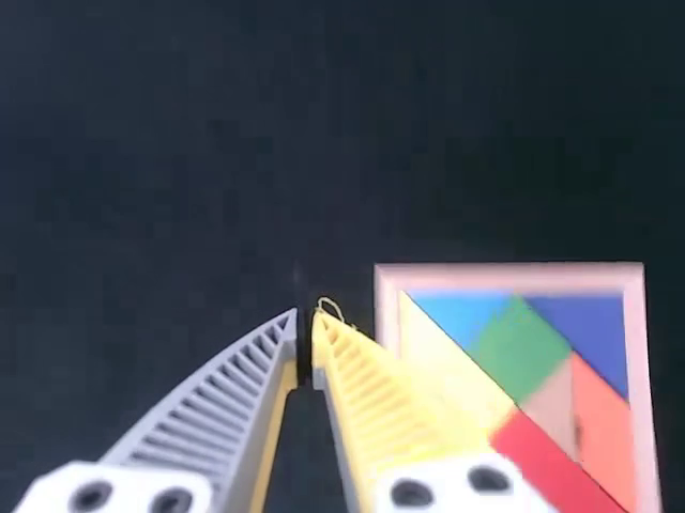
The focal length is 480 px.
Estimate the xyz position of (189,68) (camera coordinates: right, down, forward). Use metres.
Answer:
(-0.068, -0.085, 0.218)

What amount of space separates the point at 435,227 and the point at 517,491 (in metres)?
0.155

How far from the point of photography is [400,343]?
8.56 inches

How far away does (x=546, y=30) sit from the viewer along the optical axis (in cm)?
21.8

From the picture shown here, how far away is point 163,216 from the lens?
0.720ft

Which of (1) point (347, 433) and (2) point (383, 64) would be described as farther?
(2) point (383, 64)

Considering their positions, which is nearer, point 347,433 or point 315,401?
point 347,433

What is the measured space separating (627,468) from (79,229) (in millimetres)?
266

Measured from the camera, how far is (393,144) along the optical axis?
8.63 inches

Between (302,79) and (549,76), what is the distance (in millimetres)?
111

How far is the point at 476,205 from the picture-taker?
0.719ft

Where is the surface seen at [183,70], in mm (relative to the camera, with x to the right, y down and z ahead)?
(-71, -85, 218)

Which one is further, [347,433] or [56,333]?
[56,333]

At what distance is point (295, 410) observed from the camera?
21.8cm

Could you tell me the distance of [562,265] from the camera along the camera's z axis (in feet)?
0.713

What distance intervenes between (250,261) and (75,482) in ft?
0.492

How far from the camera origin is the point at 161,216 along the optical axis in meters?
0.219

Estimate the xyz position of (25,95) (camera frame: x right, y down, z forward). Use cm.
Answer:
(-14.4, -7.4, 21.9)

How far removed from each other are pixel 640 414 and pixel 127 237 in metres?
0.241

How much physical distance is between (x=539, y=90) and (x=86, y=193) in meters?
0.210

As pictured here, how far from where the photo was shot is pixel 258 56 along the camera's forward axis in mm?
218
